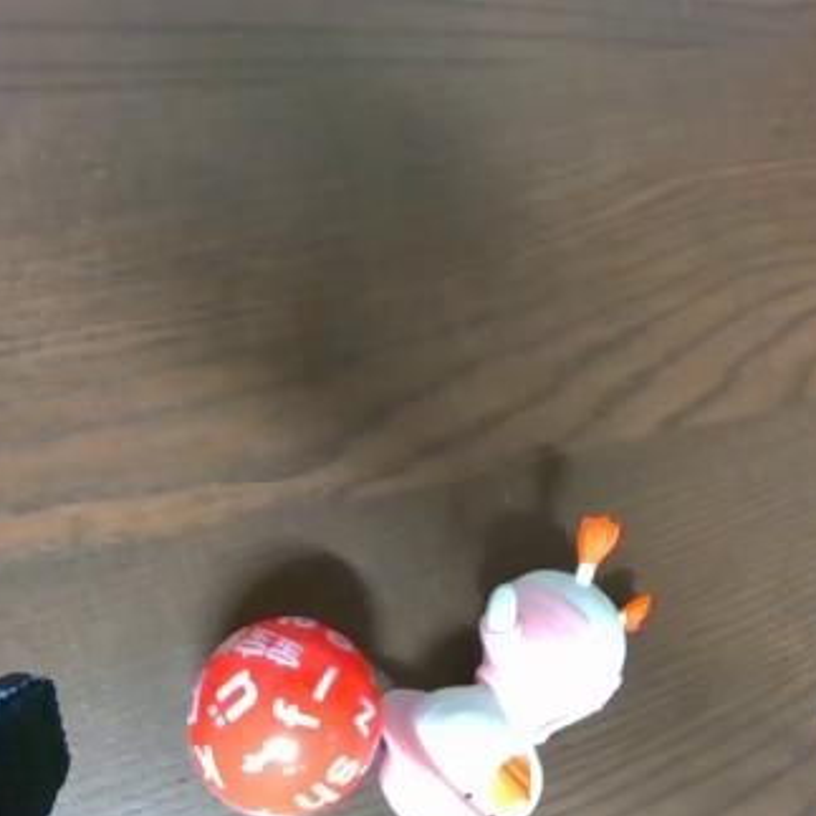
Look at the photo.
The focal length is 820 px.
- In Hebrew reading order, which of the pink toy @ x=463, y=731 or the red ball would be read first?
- the pink toy
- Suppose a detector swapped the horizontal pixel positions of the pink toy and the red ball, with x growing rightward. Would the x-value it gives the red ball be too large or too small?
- too large
